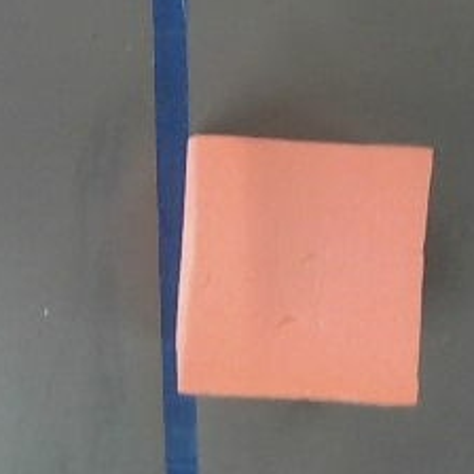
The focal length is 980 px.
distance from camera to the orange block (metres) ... 0.237
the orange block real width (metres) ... 0.057
